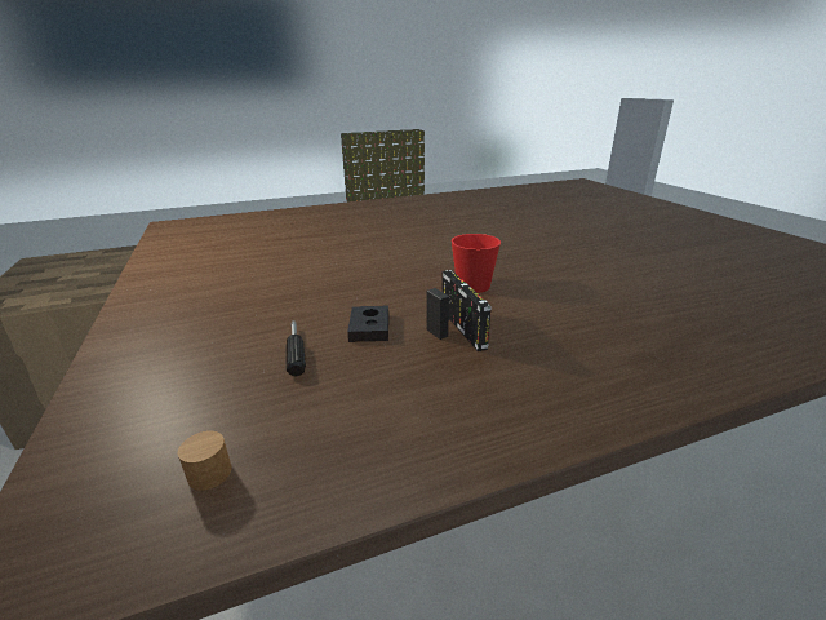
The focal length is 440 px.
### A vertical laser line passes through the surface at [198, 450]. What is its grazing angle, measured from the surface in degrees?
90°

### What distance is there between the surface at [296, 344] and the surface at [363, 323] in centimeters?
10 centimetres

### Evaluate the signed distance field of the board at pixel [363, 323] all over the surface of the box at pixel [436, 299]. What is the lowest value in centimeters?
6 centimetres

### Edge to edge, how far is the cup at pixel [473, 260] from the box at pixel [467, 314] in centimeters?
6 centimetres

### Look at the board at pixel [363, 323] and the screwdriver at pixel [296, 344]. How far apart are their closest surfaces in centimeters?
6 centimetres

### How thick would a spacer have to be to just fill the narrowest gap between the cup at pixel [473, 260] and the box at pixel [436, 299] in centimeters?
12 centimetres

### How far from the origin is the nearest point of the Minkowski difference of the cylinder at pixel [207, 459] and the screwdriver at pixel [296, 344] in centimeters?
13 centimetres

